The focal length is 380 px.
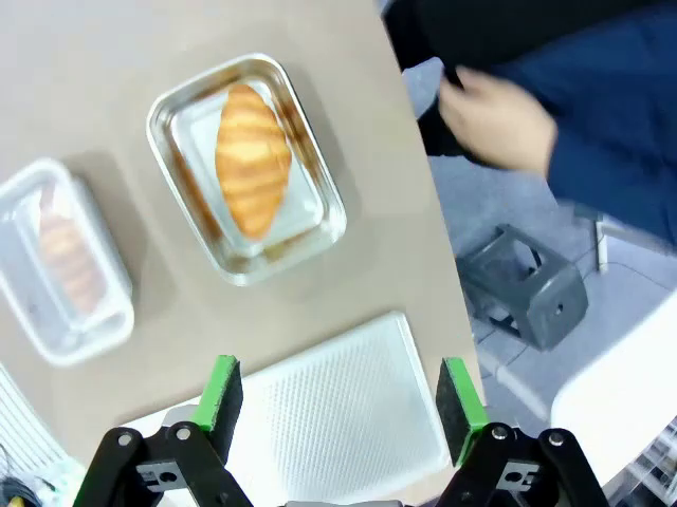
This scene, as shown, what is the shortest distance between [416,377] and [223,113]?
38.9 cm

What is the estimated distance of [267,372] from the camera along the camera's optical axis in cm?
42.4

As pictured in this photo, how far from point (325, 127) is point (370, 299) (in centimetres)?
19.7

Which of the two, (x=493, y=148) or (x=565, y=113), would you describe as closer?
(x=565, y=113)

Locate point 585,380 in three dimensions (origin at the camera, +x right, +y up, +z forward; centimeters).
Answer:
(46.6, -22.8, 59.8)

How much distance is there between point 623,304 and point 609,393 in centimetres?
159.6

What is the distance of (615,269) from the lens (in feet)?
5.615

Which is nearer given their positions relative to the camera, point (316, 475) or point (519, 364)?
point (316, 475)

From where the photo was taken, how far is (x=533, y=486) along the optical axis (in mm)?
82

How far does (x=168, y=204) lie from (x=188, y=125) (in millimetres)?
81

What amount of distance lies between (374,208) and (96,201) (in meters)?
0.296

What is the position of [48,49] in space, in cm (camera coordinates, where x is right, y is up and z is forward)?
(-30.8, 22.4, 27.1)

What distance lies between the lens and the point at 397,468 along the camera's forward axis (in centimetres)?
53.0

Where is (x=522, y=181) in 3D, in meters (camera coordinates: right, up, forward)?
(0.760, 0.333, 1.453)

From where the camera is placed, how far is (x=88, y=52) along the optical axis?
0.287 meters

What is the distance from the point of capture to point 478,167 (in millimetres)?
1388

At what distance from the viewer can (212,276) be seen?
387 mm

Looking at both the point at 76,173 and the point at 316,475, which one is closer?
the point at 76,173

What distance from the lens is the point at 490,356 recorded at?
1145 millimetres

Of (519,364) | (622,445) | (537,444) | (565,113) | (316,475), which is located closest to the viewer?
(537,444)

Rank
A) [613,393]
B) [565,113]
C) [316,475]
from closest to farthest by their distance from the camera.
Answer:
[565,113], [316,475], [613,393]

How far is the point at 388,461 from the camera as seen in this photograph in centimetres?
52.1

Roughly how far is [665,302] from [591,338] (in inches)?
56.74
